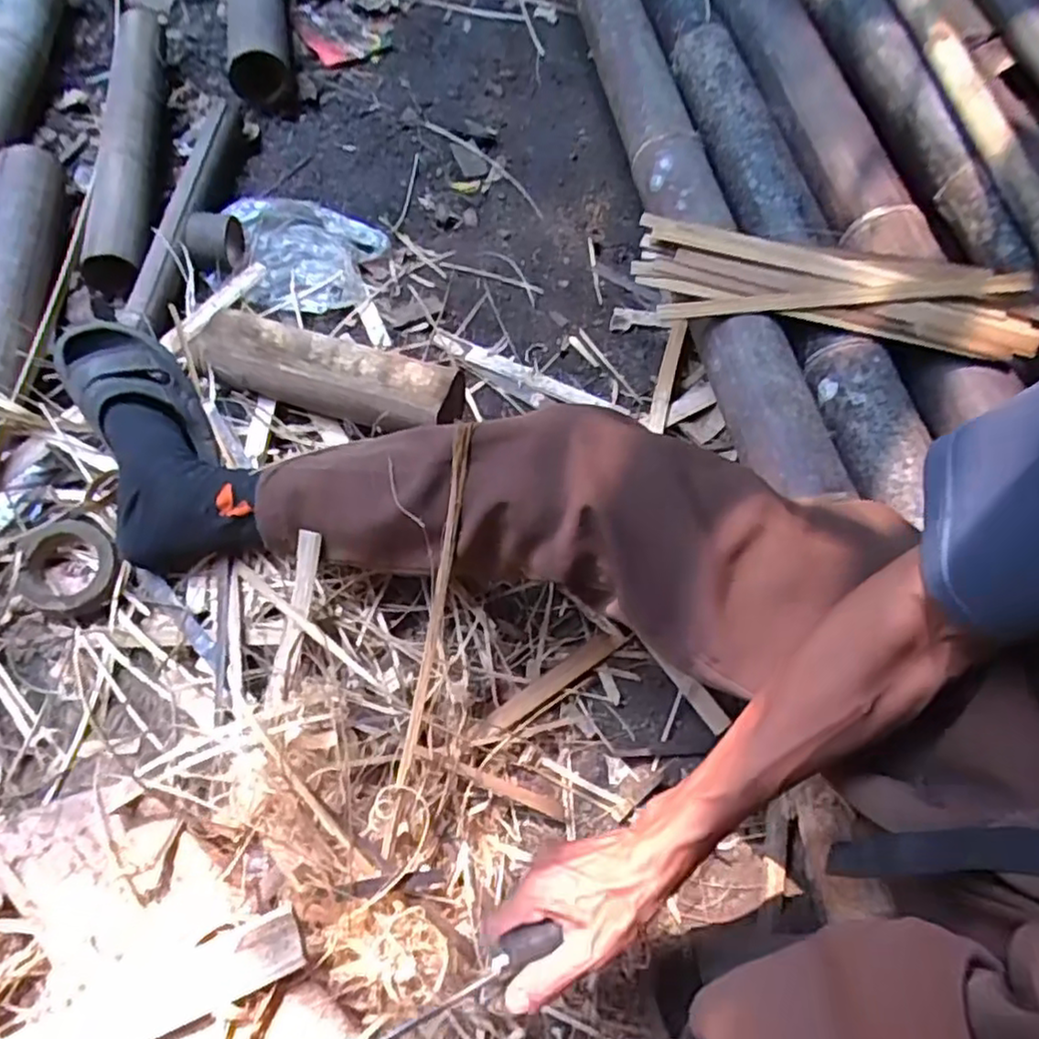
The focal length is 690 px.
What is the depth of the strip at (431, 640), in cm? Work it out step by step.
Opposite edges: (466, 423), (390, 858)
Physical size ~ 35.7 cm
Size in pixels = sqrt((466 - 390)**2 + (858 - 423)**2) = 442 px
Depth = focal length * physical size / size in pixels = 690 * 35.7 / 442 = 55.7 cm
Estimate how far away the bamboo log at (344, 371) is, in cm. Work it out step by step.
Opposite edges: (194, 340), (463, 411)
Physical size ~ 30.5 cm
Size in pixels = sqrt((463 - 194)**2 + (411 - 340)**2) = 278 px
Depth = focal length * physical size / size in pixels = 690 * 30.5 / 278 = 75.7 cm
